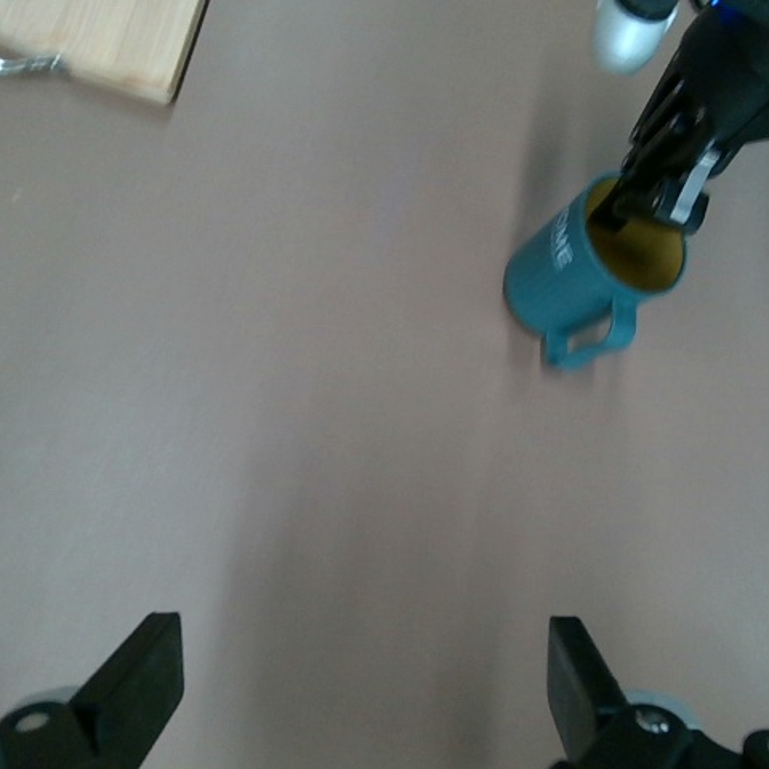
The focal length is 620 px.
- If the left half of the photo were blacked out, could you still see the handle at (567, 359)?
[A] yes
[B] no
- A
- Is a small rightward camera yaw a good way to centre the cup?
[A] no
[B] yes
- B
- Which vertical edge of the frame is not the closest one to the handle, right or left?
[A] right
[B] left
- B
